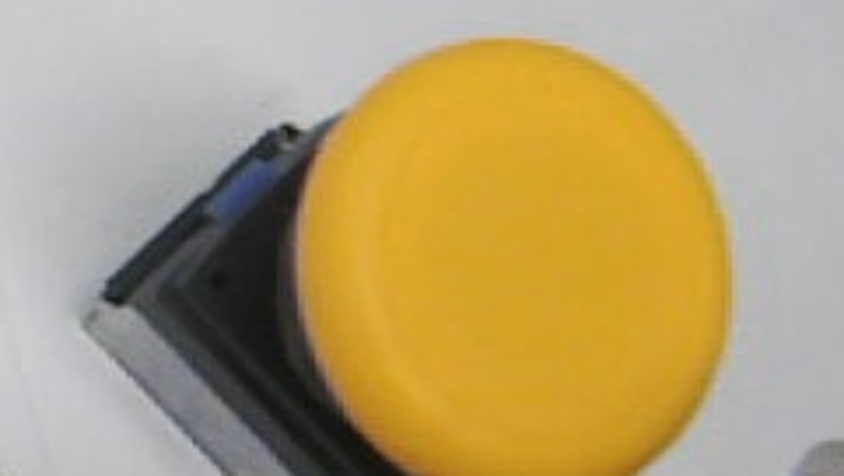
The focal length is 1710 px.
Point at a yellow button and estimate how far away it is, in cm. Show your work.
Position in the image: (509, 225)
Endpoints: (295, 274), (726, 274)
Span in the image = 726 - 295 = 431 px
True span ~ 3.8 cm
Depth = focal length * true span / span in the image = 1710 * 3.8 / 431 = 15.1 cm
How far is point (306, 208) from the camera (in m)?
0.137
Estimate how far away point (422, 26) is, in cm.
22.5
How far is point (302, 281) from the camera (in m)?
0.136
